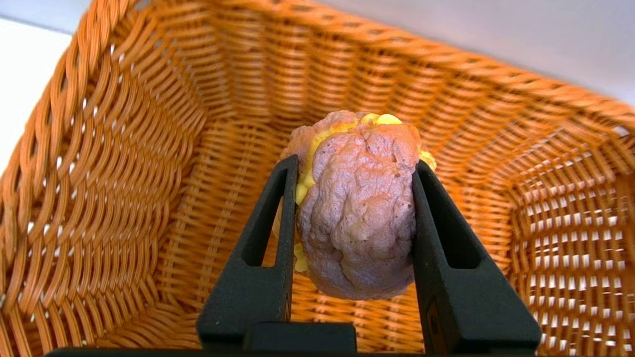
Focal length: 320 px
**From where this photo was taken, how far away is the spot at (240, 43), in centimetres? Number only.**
16.6

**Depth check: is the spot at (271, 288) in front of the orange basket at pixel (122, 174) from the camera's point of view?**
Yes

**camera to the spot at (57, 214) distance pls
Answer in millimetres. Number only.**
124

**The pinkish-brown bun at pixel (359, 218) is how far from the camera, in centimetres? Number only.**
9.3

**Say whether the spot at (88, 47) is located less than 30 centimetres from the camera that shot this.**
Yes

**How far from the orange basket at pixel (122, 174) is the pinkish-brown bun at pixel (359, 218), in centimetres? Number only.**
12.2

